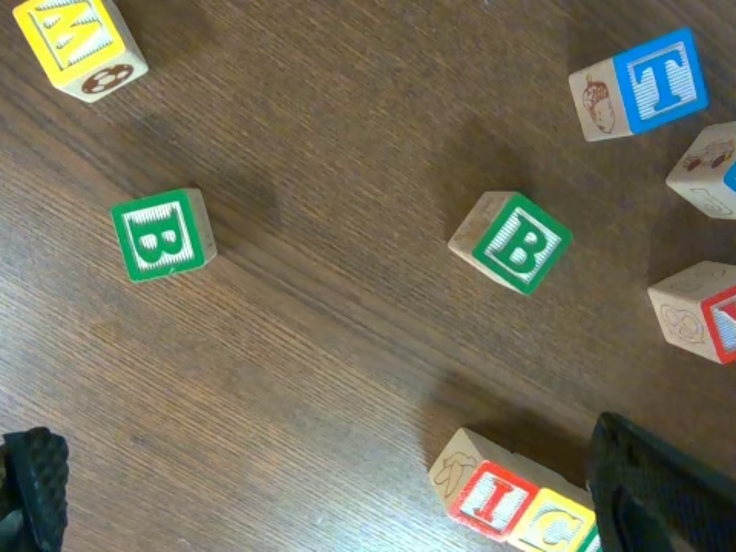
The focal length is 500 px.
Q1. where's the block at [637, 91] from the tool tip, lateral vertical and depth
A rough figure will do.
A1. 123 mm to the right / 54 mm up / 126 mm forward

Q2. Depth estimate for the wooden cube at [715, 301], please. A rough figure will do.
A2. 200 mm

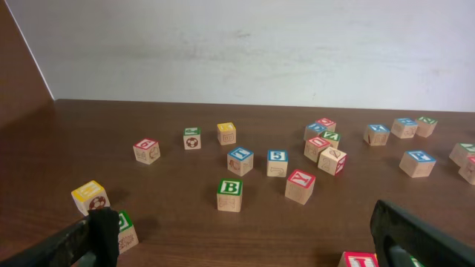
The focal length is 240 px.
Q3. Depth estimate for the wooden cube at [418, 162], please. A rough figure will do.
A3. 363 mm

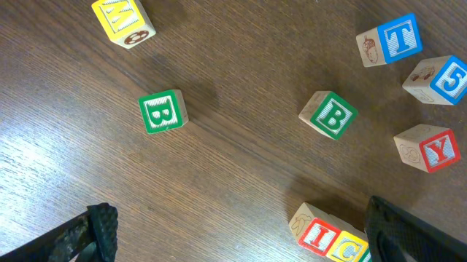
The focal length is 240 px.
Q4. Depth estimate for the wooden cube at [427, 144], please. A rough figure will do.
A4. 199 mm

